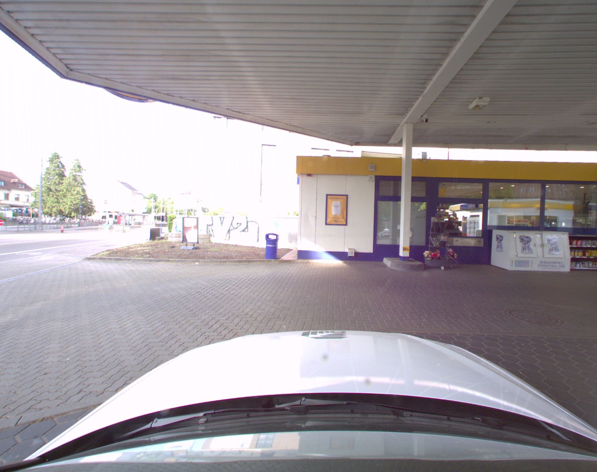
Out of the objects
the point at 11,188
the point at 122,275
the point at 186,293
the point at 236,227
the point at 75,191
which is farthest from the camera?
the point at 11,188

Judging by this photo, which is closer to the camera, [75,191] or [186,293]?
[186,293]

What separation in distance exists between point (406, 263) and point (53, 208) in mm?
83392

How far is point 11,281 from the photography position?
8179 millimetres

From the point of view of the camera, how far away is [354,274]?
7288 millimetres

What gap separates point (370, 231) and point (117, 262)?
9.58 m

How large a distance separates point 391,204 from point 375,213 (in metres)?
0.66

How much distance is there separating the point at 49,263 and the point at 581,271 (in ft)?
61.8

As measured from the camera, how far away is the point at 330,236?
9321 mm

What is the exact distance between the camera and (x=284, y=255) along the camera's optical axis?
1075 cm

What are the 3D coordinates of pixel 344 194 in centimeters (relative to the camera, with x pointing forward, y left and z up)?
(918, -163, 140)

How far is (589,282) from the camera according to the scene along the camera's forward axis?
6.37 meters

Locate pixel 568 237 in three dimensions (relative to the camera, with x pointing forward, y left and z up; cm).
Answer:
(834, -904, -4)

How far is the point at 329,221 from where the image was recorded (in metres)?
9.28

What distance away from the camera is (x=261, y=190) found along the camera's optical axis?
40363mm

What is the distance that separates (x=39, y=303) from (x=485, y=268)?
11.2 m

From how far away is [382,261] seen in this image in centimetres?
904

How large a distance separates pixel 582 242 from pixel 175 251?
596 inches

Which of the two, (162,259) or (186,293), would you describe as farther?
(162,259)

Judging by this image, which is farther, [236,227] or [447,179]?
[236,227]

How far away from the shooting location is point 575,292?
5.57 m

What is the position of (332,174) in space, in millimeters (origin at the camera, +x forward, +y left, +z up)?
(9111, -1179, 2076)

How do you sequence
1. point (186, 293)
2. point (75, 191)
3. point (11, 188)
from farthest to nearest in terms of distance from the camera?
point (11, 188) → point (75, 191) → point (186, 293)
